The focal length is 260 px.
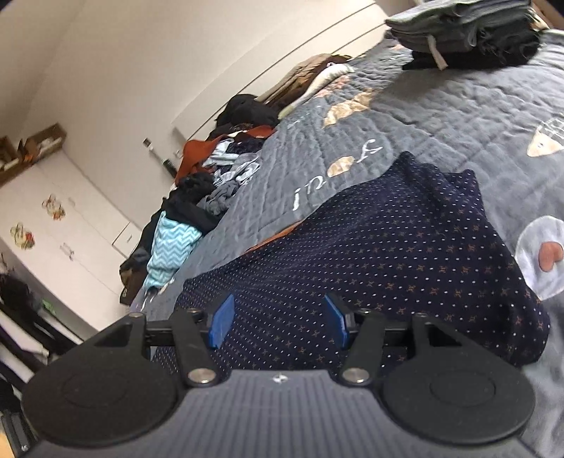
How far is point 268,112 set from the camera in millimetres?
1288

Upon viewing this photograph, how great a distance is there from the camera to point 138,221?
232.0 centimetres

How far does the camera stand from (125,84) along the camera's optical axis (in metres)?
1.560

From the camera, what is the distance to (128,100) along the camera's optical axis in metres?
1.649

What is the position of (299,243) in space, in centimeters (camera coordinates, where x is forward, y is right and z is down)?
(34.1, 2.6, 0.9)

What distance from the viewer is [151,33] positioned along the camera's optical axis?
52.14 inches

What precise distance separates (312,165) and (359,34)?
1.438m

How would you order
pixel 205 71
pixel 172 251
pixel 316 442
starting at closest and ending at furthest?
pixel 316 442, pixel 172 251, pixel 205 71

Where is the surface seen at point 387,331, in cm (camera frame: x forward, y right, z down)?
(8.5, 3.9, 3.4)

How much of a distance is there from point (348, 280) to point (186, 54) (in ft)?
6.425

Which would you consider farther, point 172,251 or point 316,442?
point 172,251

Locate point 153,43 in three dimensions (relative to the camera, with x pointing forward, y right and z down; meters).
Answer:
(1.377, -0.929, -1.433)

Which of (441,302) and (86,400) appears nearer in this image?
(86,400)

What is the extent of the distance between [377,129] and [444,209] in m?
0.366

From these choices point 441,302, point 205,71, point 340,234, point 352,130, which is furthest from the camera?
point 205,71

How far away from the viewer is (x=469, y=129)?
10.75 inches

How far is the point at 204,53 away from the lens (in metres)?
1.454

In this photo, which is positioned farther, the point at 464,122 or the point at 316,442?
the point at 464,122

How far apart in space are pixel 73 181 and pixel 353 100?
2477 millimetres

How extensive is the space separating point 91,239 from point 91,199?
430 millimetres

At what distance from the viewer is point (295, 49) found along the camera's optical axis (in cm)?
139.5

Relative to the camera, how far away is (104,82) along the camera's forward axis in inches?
60.24

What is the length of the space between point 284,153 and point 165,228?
0.424 m
